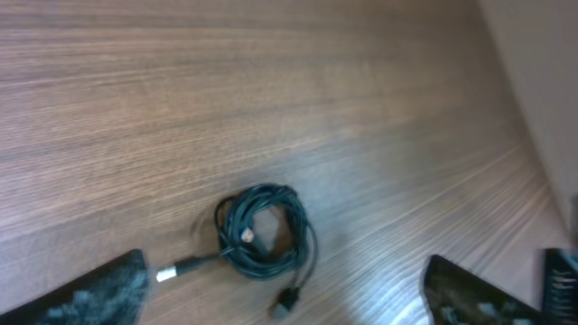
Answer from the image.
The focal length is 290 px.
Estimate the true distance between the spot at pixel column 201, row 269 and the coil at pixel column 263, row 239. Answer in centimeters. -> 6.2 centimeters
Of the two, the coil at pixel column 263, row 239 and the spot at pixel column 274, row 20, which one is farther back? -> the spot at pixel column 274, row 20
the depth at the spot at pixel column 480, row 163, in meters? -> 0.519 meters
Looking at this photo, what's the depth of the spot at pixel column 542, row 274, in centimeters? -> 20.6 centimeters
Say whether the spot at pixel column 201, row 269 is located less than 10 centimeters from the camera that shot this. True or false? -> false
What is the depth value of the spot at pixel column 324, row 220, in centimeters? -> 32.4 centimeters
